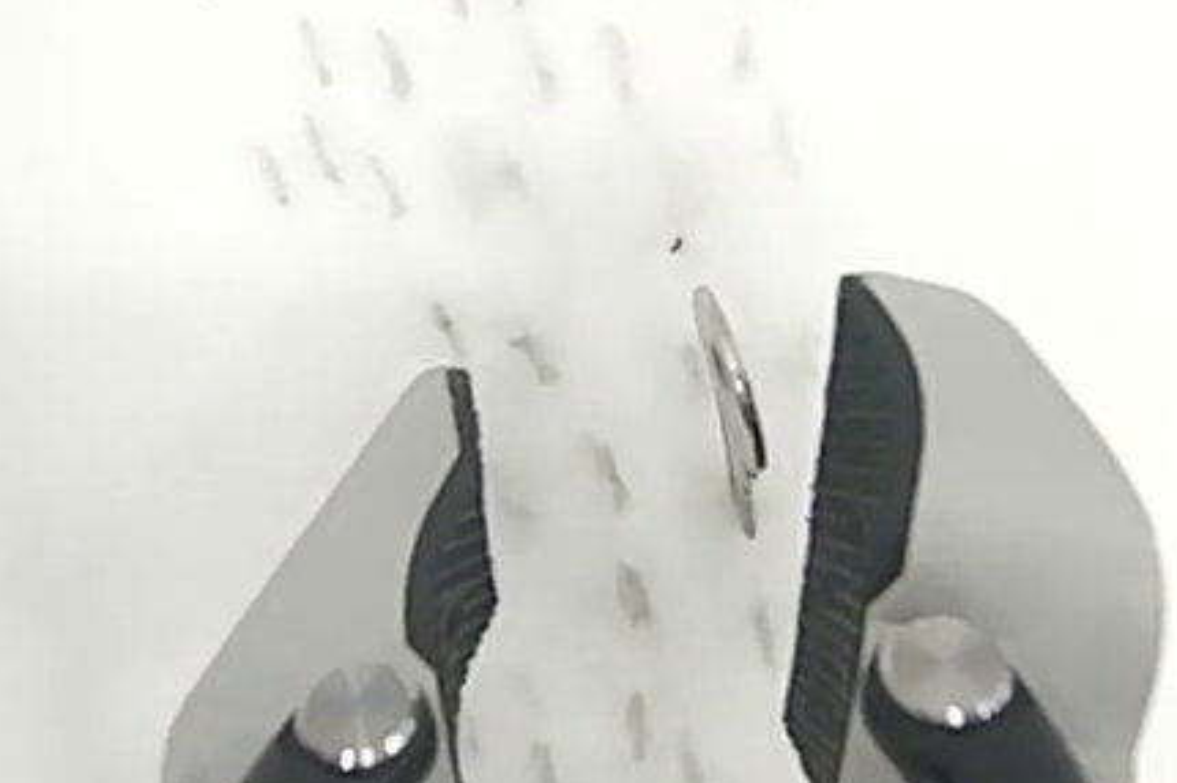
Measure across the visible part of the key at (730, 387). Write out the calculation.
Real size ≈ 2.4 cm
Edge pixels: (710, 289), (755, 500)
Apparent size = √((755 − 710)² + (500 − 289)²) = 216 px
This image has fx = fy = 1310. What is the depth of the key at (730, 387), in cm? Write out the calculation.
Depth = focal length × real size / apparent size = 1310 × 2.4 / 216 = 14.6 cm
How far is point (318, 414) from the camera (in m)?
0.144
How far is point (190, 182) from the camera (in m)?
0.141
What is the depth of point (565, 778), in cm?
14.8
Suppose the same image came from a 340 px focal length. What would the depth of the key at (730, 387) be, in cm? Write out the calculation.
Depth = focal length × real size / apparent size = 340 × 2.4 / 216 = 3.8 cm
